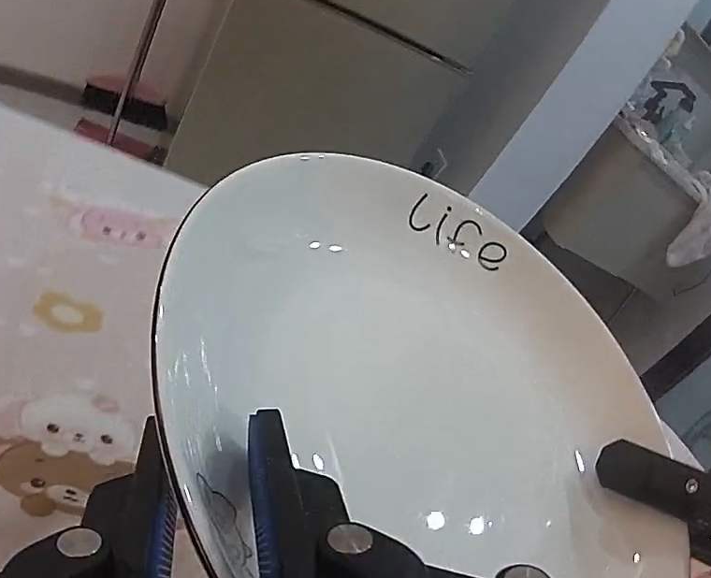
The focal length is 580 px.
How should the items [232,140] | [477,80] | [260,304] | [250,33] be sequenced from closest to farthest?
1. [260,304]
2. [250,33]
3. [232,140]
4. [477,80]

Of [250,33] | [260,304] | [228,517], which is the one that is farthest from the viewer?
[250,33]

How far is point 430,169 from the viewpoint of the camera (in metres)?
1.686

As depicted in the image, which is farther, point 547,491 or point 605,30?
point 605,30

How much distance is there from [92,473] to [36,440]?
2.8 centimetres

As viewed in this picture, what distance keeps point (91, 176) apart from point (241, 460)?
279 millimetres

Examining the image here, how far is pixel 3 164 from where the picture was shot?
0.977 feet

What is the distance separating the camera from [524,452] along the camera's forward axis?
0.196 m

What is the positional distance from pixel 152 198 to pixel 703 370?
7.331 ft

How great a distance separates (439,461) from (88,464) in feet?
0.479

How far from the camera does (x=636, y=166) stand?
1474 mm

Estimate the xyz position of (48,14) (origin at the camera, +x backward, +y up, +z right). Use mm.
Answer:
(-1291, 774, -808)

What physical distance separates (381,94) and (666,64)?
84.1 centimetres

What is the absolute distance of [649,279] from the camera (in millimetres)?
1874

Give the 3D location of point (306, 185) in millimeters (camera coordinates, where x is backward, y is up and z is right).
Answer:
(-190, 34, -16)

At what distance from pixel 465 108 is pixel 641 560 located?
1.576 metres

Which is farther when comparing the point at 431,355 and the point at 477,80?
the point at 477,80

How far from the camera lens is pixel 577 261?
244.4 cm

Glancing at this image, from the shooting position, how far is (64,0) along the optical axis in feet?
4.193

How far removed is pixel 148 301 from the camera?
0.972ft

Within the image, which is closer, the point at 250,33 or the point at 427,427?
the point at 427,427

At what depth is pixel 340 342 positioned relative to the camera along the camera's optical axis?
17.6 cm

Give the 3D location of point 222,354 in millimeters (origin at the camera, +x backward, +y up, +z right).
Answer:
(-139, -16, -33)
